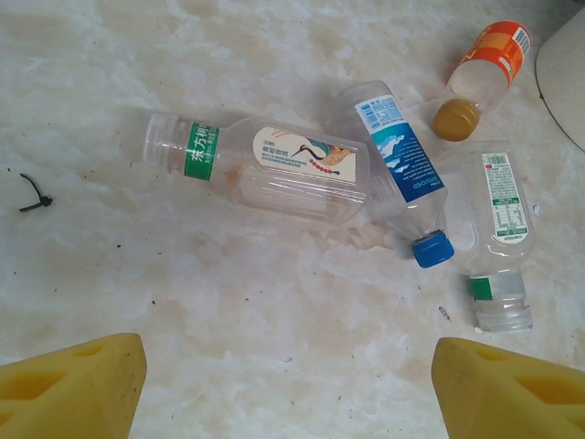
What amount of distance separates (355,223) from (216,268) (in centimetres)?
12.7

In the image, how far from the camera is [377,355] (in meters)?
0.283

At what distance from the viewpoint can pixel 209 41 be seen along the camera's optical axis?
0.337 m

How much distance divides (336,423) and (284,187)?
0.174m

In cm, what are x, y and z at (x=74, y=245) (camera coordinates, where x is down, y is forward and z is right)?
(1.6, 24.6, -14.6)

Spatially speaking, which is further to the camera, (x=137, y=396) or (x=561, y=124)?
(x=561, y=124)

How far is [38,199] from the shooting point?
24.9cm

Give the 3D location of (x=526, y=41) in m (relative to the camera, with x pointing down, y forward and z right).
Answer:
(-0.196, 0.386, 0.260)

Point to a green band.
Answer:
(201,152)

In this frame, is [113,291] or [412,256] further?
[412,256]

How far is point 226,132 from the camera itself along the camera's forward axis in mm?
254

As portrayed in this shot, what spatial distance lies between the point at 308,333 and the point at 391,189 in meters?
0.129

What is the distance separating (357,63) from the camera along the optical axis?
15.11 inches

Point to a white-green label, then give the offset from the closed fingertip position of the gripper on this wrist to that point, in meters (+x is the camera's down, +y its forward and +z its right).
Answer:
[501,238], offset (-0.022, 0.195, 0.173)

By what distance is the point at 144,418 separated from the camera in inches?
8.86

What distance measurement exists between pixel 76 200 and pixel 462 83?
392 millimetres

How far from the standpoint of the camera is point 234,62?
1.105ft

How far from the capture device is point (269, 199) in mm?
264

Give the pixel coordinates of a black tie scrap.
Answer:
(47, 200)

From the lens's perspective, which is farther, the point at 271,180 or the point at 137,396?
the point at 271,180
